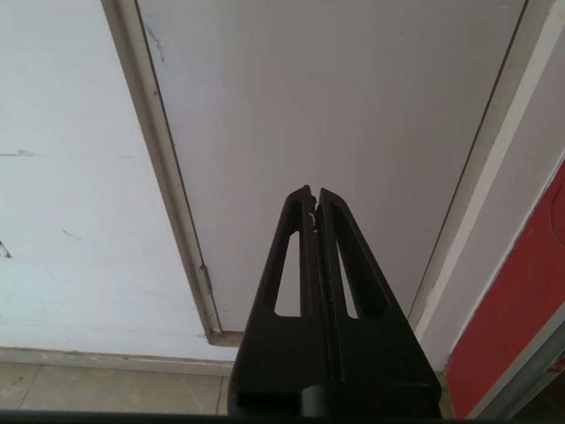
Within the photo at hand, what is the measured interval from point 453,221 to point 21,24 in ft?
2.471

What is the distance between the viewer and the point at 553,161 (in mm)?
588

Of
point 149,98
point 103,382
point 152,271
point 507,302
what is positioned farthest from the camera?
point 103,382

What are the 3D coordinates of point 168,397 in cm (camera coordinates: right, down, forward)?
(-33.9, 55.4, 114.5)

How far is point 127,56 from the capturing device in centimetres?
54.2

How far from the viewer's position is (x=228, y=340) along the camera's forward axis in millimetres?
1083

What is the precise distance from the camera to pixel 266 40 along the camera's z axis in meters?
0.527

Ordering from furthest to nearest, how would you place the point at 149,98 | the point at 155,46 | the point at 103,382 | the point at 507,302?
the point at 103,382 → the point at 507,302 → the point at 149,98 → the point at 155,46

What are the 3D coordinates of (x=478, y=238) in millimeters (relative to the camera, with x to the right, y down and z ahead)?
(363, 49, 713)

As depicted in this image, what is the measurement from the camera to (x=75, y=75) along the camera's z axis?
1.800 feet

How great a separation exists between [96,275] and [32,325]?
0.384m

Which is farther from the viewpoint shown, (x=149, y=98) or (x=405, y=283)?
(x=405, y=283)

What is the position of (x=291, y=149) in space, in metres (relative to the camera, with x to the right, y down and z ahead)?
(0.016, -0.105, 0.646)

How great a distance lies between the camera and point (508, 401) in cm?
76.4

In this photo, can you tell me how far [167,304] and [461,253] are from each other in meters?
0.675

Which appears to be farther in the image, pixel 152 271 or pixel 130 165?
pixel 152 271

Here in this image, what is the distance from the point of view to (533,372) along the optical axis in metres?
0.678

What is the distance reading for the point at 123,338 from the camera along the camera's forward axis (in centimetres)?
109.3

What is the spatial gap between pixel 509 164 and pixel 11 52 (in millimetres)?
746

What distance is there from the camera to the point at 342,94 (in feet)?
1.887

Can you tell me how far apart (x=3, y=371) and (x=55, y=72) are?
1132 millimetres

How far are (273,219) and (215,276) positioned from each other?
24.8 cm

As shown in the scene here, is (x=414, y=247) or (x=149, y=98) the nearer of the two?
(x=149, y=98)
